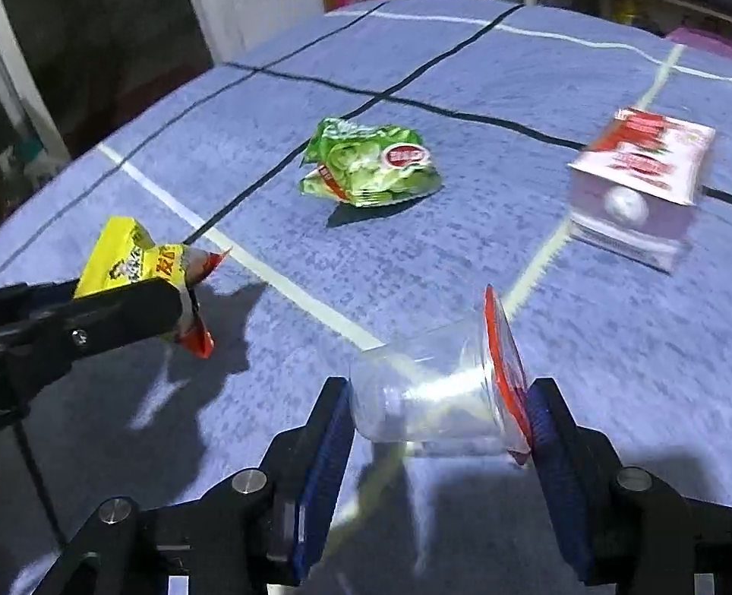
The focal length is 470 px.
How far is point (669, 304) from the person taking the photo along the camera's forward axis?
0.149 meters

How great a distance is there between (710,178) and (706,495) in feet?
0.536

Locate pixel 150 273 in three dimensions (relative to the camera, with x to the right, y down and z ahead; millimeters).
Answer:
(-77, -7, 154)

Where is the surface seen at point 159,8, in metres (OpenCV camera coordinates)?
(-1.455, -1.862, 2.467)

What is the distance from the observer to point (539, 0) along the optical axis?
814mm

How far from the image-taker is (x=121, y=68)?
252.0 centimetres

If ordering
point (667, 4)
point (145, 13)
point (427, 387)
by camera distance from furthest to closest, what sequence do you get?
point (145, 13) > point (667, 4) > point (427, 387)

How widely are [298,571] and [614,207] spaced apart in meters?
0.156

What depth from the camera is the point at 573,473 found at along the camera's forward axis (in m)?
0.076

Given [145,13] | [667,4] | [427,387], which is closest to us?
[427,387]

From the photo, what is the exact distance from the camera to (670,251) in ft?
0.491

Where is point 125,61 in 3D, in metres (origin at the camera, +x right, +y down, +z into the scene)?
(-1.663, -1.509, 2.535)

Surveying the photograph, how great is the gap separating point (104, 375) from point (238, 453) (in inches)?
3.53

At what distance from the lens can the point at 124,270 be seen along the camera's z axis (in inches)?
6.05

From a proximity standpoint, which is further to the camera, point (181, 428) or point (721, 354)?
point (181, 428)

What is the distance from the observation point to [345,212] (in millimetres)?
230

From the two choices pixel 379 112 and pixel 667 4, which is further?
pixel 667 4

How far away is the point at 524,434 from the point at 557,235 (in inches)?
4.48

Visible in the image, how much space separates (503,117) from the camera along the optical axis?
258 mm

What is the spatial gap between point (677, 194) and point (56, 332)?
0.680 ft

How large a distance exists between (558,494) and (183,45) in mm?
3139

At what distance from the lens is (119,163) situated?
0.343 m

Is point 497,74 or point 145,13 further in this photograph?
point 145,13
